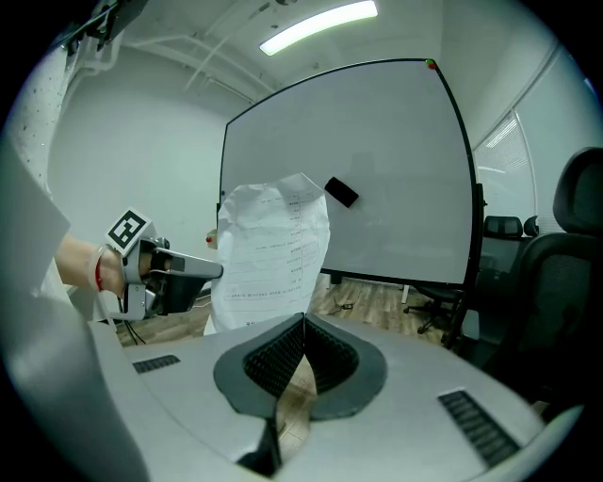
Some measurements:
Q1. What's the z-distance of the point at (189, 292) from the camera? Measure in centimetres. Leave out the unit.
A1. 18.3

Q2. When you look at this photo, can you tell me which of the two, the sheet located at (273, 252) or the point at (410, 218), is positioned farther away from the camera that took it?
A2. point at (410, 218)

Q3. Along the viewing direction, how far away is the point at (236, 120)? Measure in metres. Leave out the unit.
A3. 0.715

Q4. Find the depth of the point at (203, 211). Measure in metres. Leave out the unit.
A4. 1.853

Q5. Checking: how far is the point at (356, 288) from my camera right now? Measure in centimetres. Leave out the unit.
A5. 255.7

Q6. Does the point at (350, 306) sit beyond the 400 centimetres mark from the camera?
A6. No

